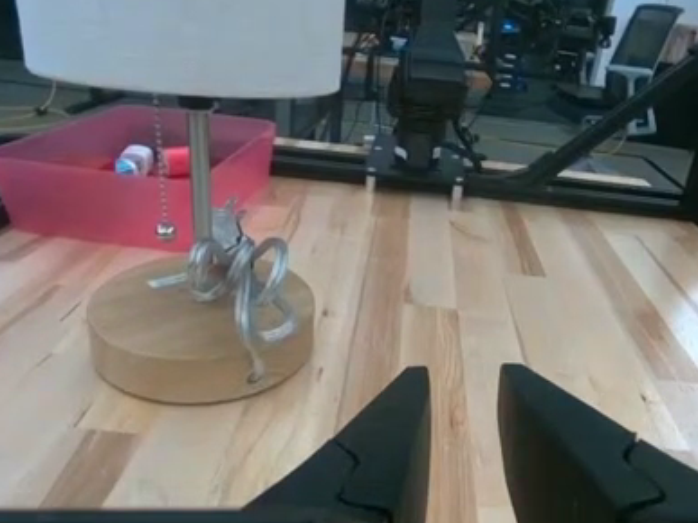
Need the camera-distance difference: the spot at (x=146, y=109) minus the spot at (x=388, y=219). Give it in mm. Answer: 136 millimetres.
What distance is the spot at (x=161, y=302) from the camera at? Give it in mm. Answer: 388 millimetres.
Range to the spot at (x=633, y=348)? Give it in mm. Answer: 427 millimetres.
Quick one: depth of the spot at (x=64, y=35)? Give it in mm. Answer: 276 millimetres.
Report the depth value at the spot at (x=302, y=403). Give it in mm. Answer: 355 millimetres.
is the spot at (x=183, y=9) further away than 130 millimetres from cam
True or false? Answer: True.
